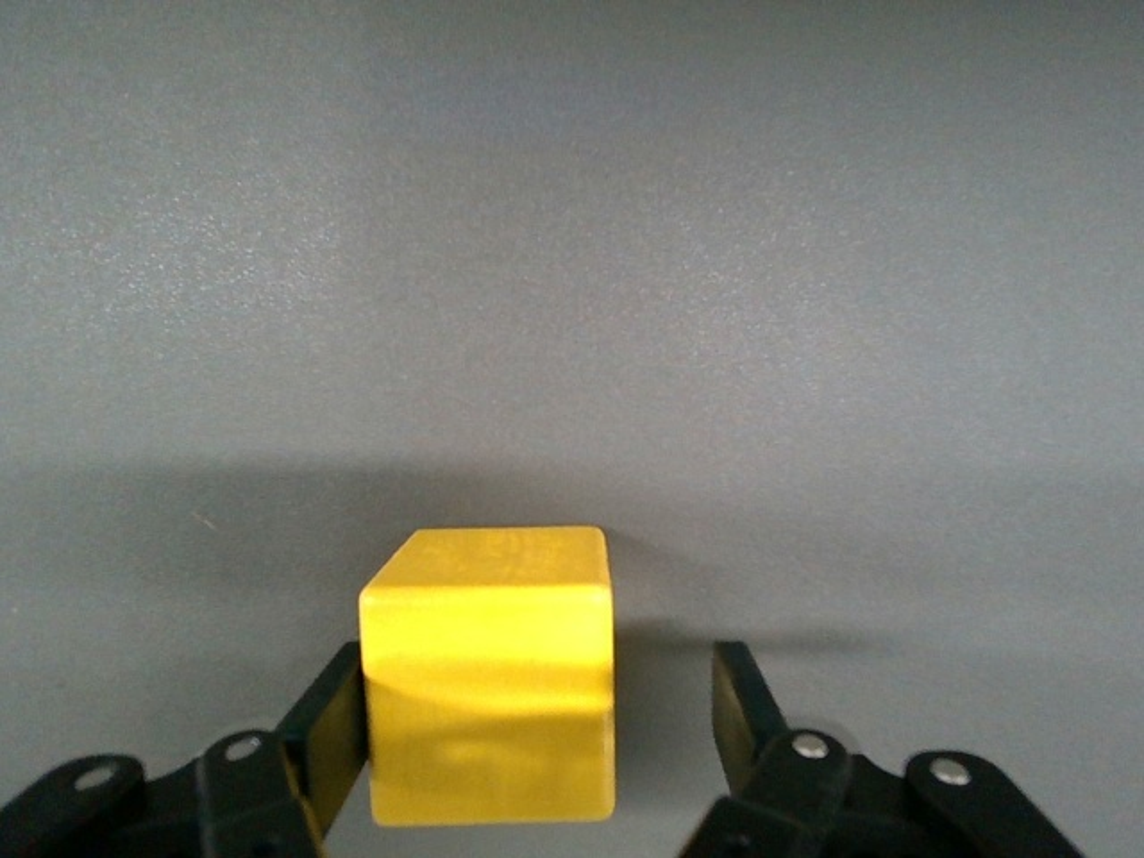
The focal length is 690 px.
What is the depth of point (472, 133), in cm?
17.5
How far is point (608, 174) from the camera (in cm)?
17.7
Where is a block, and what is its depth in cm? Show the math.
Position in the image: (490, 690)
Edges: (365, 679), (613, 672)
Size in pixels = √((613 − 365)² + (679 − 672)²) = 248 px
Real size ≈ 4.7 cm
Distance = focal length × real size / size in pixels = 690 × 4.7 / 248 = 13.1 cm
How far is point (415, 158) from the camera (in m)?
0.176
